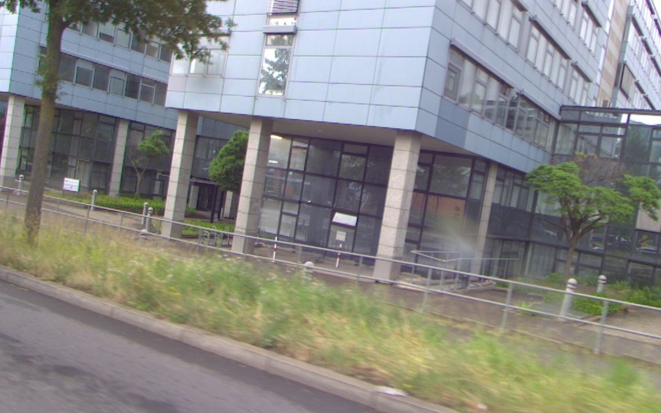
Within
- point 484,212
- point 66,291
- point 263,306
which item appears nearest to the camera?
point 263,306

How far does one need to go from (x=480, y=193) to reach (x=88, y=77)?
35.3m

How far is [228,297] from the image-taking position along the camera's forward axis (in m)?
7.57

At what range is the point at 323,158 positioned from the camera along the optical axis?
99.3 feet

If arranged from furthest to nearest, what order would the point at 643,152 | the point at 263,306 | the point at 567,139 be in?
the point at 567,139 → the point at 643,152 → the point at 263,306

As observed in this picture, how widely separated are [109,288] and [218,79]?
19.5 meters

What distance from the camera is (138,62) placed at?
44.6 meters

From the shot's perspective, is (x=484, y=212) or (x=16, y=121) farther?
(x=16, y=121)

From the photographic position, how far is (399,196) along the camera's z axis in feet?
67.1

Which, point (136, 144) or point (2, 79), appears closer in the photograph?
point (2, 79)

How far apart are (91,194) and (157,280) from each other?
120ft

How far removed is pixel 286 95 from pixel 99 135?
31281mm

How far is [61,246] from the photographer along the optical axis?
9.58m

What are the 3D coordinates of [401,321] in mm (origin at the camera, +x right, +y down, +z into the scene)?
(918, 1432, 7293)

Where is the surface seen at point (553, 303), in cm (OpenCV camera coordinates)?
(795, 332, 1988)

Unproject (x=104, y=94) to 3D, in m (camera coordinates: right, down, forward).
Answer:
(-16.23, -7.76, 42.93)

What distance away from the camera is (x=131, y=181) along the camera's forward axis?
4657cm

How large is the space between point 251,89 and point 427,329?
61.1 feet

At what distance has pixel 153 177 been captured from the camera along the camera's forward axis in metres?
47.8

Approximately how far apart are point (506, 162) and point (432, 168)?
3.57m

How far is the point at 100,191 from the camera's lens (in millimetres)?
44265

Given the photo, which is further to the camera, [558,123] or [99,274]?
[558,123]

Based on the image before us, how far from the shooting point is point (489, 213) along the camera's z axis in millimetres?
26636
